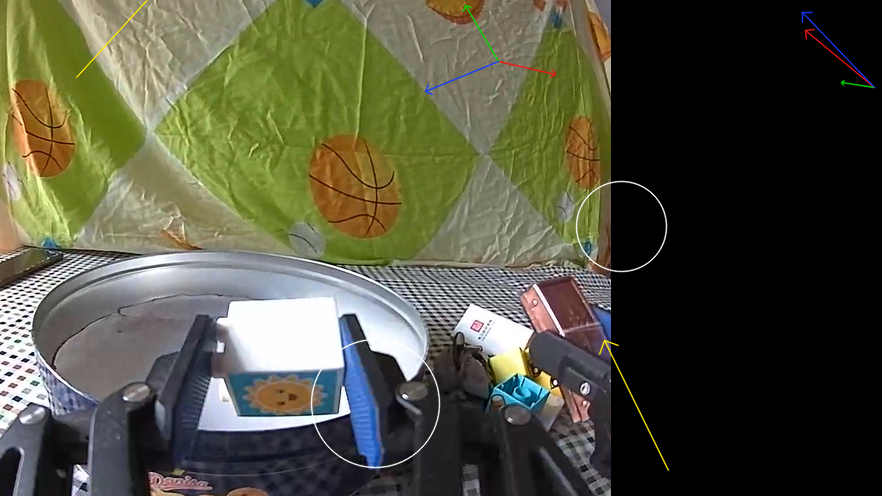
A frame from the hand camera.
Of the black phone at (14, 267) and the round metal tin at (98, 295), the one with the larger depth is the black phone.
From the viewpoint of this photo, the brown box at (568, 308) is 5.5 in away.
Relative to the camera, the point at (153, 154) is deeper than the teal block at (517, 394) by 11.9 in.
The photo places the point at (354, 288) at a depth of 12.6 in.
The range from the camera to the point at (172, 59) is 17.4 in.
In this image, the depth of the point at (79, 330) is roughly 9.6 in.
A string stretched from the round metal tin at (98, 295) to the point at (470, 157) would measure 22.8 in.
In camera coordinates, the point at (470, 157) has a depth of 21.8 in.
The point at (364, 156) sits 20.7 in from the camera.
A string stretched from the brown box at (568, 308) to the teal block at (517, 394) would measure 3.3 in.
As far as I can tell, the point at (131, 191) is 19.6 in from the camera.
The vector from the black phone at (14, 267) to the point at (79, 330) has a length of 10.2 in.
